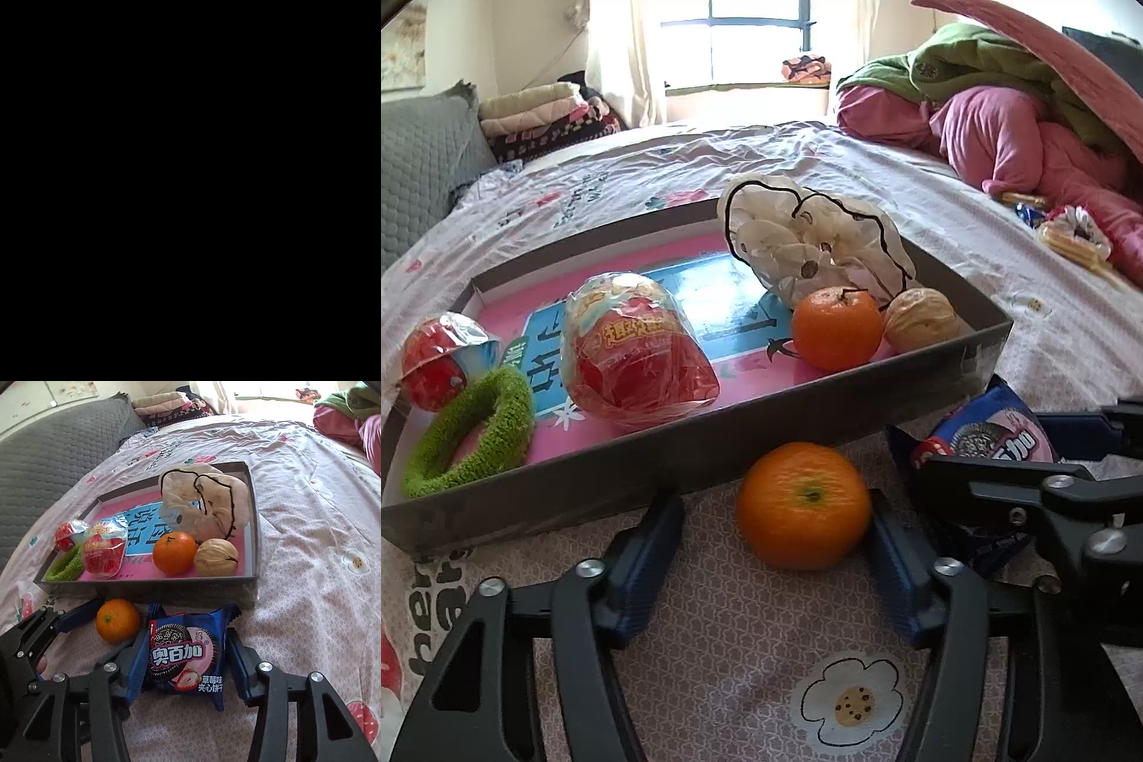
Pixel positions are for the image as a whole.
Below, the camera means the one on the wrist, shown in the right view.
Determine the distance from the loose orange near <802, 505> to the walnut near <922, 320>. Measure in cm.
9.1 centimeters

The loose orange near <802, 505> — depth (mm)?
89 millimeters

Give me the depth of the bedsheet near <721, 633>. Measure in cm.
8.6 centimeters

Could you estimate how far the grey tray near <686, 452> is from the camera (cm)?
10.1 centimeters

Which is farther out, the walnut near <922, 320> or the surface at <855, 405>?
the walnut near <922, 320>

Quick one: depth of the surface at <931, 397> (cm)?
12.9 centimeters

